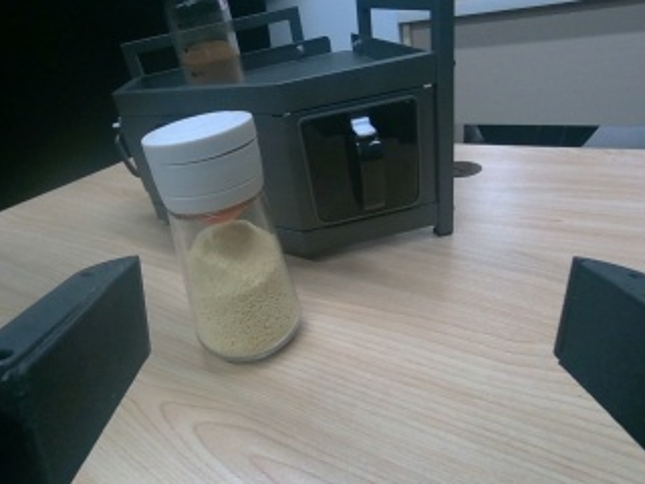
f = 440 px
Q1. The rack near 289,91 and pixel 355,212: distance?
A. 44.8 centimeters B. 22.7 centimeters C. 88.8 centimeters D. 11.4 centimeters
A1. D

Q2. Pick the nearer of the white lid near 206,162 and pixel 355,212.
A. the white lid near 206,162 B. pixel 355,212
A2. A

Q3. nearer the camera? pixel 484,65 or the rack near 289,91
A. the rack near 289,91 B. pixel 484,65
A3. A

Q4. Tell me the distance between the camera and pixel 182,430.
A. 15.5 centimeters B. 9.8 centimeters C. 24.7 centimeters
A4. C

Q5. Taking 20 centimeters as the threshold, is pixel 220,366 beyond it from the camera?
A. Yes B. No
A5. A

